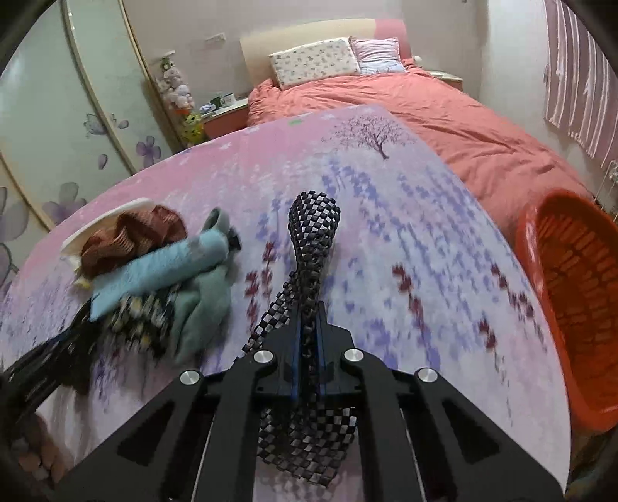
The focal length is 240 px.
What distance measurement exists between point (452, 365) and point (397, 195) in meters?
0.13

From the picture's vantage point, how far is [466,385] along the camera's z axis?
8.6cm

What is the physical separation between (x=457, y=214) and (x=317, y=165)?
5.39 inches

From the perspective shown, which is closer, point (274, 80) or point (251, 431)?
point (251, 431)

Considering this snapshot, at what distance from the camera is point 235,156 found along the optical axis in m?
0.28

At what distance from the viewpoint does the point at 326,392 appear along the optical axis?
0.208 ft

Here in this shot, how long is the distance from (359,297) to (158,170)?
0.39 meters

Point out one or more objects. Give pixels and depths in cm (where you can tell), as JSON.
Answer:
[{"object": "black-and-white checkered sock", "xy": [313, 247], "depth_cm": 12.8}, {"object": "coral duvet", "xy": [425, 112], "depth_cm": 87.9}, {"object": "orange laundry basket", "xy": [560, 278]}]

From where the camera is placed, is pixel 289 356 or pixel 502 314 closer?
pixel 289 356

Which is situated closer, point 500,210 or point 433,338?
point 433,338

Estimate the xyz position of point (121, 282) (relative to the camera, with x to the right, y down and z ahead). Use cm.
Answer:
(-11.7, 2.0, 11.4)

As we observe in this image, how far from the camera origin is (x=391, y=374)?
2.58 inches

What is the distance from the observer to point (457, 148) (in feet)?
2.14

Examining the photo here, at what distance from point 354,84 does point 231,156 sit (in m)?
1.52

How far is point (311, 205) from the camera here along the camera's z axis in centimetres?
14.8

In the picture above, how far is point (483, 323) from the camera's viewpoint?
10.2 cm

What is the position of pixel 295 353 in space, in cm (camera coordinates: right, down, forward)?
(-0.5, 3.6, 7.9)

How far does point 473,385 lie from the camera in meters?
0.08
